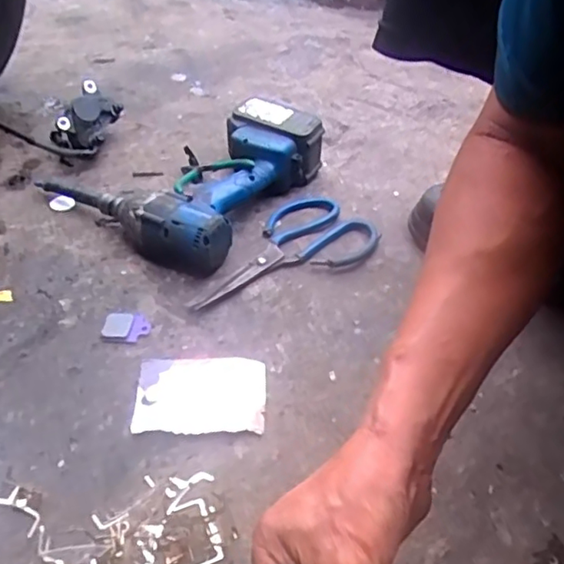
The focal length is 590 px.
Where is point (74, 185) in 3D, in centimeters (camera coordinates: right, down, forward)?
(-24.1, -11.2, 68.6)

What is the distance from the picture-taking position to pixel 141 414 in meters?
0.482

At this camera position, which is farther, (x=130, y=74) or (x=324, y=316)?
(x=130, y=74)

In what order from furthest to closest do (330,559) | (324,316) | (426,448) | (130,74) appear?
(130,74) > (324,316) > (426,448) > (330,559)

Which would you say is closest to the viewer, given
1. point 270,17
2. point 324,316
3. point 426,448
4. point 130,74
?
point 426,448

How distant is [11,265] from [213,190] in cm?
22.2

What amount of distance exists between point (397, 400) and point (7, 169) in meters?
0.606

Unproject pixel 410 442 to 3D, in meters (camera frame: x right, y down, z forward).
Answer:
(0.066, 0.083, 0.305)

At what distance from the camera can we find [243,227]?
2.146 feet

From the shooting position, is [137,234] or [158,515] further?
[137,234]

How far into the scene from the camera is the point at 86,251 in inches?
24.51

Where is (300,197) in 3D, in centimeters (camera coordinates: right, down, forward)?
(2.1, -9.8, 68.6)

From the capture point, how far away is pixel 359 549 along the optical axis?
28.2 cm

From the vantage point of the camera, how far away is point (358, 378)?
0.517 m

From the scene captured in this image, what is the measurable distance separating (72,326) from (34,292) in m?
0.063

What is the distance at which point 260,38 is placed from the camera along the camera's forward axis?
1004 mm

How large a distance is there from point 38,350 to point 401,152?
511mm

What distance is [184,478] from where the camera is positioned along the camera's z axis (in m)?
0.448

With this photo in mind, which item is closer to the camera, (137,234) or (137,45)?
(137,234)

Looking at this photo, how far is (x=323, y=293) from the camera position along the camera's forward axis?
589 millimetres

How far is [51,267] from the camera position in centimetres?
60.6

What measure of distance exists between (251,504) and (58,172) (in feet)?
1.568

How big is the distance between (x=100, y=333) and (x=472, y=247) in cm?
35.4
